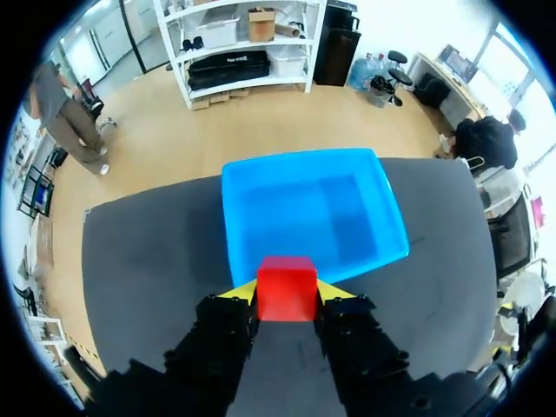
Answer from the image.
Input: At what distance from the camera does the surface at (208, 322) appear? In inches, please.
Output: 2.7 in
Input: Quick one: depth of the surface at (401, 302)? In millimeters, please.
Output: 244 mm
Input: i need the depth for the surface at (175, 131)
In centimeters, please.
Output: 119.5 cm
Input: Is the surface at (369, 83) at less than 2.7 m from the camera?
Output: yes
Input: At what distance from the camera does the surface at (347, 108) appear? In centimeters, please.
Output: 138.5 cm
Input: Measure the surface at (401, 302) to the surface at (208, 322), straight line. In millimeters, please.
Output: 314 mm
